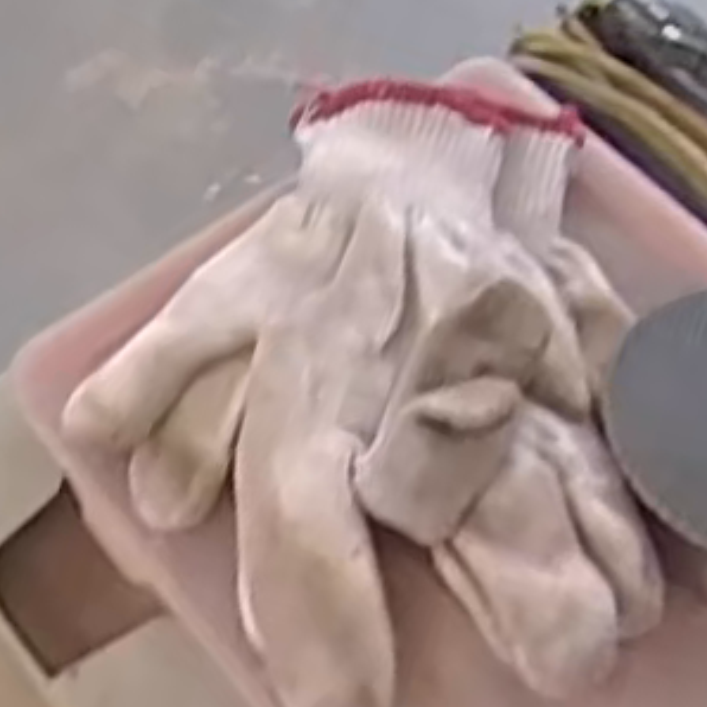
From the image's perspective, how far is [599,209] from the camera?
0.465m

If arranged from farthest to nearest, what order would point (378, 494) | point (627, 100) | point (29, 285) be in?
point (29, 285) > point (627, 100) > point (378, 494)

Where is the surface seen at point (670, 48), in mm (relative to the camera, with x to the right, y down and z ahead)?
(127, -123, 544)

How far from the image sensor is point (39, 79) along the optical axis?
6.245 ft

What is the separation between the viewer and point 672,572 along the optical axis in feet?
1.323

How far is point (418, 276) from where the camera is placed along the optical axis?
0.417 meters

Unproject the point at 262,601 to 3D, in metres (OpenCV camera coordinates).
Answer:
(-0.025, 0.067, 0.384)

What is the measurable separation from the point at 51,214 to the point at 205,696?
1414 mm

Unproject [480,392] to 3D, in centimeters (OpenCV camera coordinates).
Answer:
(3.6, 1.1, 39.5)

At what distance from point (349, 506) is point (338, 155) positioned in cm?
11.9

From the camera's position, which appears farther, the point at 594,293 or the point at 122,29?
the point at 122,29

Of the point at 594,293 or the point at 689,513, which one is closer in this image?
the point at 689,513

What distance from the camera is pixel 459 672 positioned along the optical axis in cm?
38.9

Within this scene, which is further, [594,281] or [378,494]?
[594,281]

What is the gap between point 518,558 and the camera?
38.7 cm

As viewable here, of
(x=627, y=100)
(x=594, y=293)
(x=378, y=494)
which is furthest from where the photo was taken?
(x=627, y=100)

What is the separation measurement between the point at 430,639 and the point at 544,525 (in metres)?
0.045

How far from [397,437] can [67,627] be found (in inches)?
5.69

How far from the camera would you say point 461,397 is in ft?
1.285

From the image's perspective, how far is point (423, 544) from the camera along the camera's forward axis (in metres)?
0.396

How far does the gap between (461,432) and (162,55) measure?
5.400 feet

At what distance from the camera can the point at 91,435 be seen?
408 mm

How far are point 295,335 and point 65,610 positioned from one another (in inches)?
4.97
